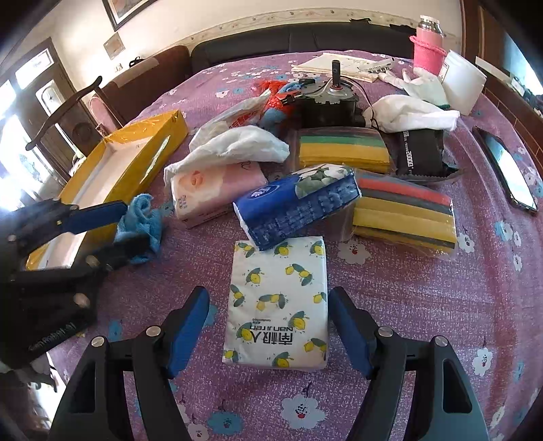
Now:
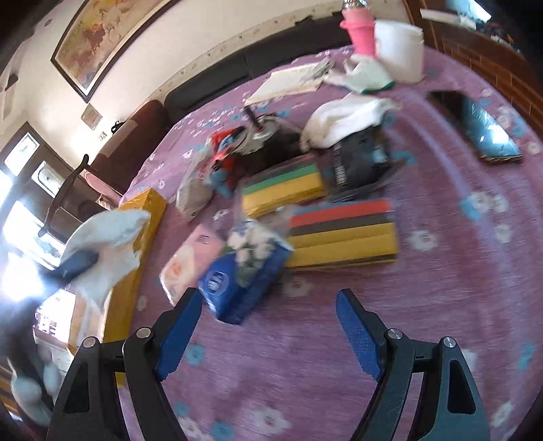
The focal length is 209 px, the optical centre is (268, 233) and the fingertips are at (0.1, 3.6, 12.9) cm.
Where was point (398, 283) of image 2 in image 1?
[447, 273]
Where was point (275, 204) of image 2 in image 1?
[335, 161]
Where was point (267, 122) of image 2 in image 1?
[342, 85]
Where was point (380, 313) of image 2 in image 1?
[431, 298]
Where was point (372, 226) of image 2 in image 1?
[437, 213]
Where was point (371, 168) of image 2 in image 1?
[442, 164]
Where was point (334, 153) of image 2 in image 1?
[404, 138]
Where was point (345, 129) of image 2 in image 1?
[420, 123]
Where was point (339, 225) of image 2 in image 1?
[410, 202]
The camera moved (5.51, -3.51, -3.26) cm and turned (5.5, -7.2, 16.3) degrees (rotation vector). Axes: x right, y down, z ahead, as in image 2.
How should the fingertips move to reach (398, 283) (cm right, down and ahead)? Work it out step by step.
Match in image 1: (447, 273)
Lens distortion: too large to triangulate
Depth ≈ 12.0 cm
Right of the camera ≈ 8.9 cm
Down from the camera ≈ 3.4 cm
Offset = (right, down, depth) - fingertips = (8.9, 3.4, 12.0) - (0.1, 3.6, 12.9) = (8.8, -0.2, -0.9) cm
If I closed now, would that point be between the fingertips? no
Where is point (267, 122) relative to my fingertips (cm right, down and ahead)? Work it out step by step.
Match in image 1: (342, 85)
Lens distortion: too large to triangulate
Depth ≈ 20.2 cm
Right of the camera ≈ -0.1 cm
Down from the camera ≈ -12.0 cm
Offset = (right, down, depth) - fingertips = (-0.1, -12.0, 20.2) - (0.1, 3.6, 12.9) = (-0.2, -15.6, 7.3) cm
If I closed now, would that point be between the fingertips? no
